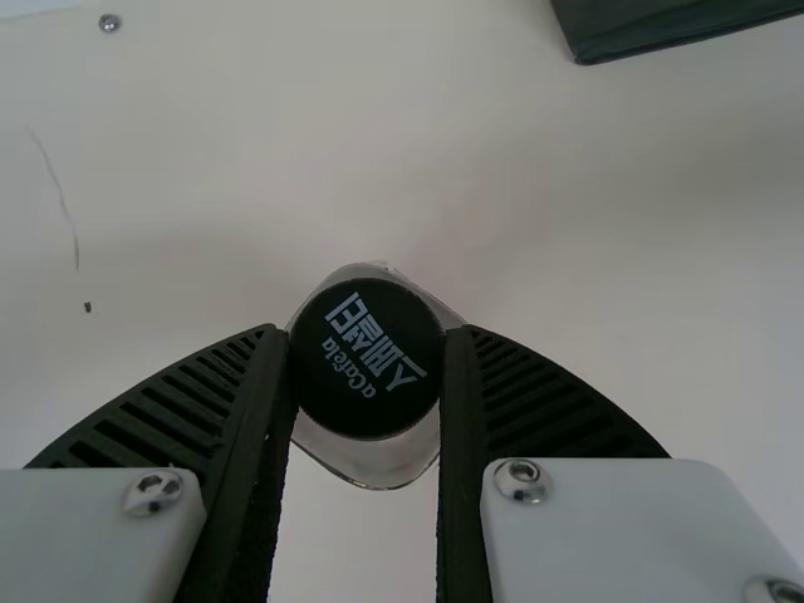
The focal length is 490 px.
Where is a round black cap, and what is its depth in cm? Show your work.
Location: (367, 338)
Edge pixels: (366, 278), (366, 439)
Size in pixels = 439 - 278 = 161 px
Physical size ≈ 4.0 cm
Depth = focal length × physical size / size in pixels = 490 × 4.0 / 161 = 12.2 cm
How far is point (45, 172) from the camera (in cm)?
31.4
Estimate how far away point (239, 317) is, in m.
0.297
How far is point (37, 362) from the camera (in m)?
0.285
